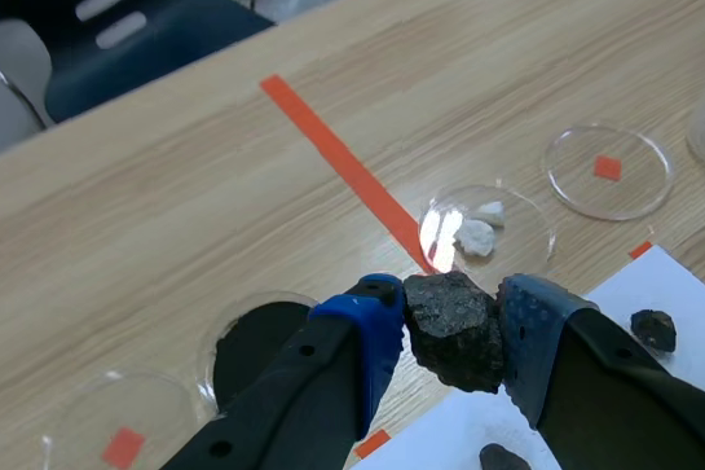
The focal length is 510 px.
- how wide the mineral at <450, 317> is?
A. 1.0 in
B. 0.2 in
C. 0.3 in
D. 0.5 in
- A. 1.0 in
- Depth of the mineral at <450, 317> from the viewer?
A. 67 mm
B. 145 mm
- B. 145 mm
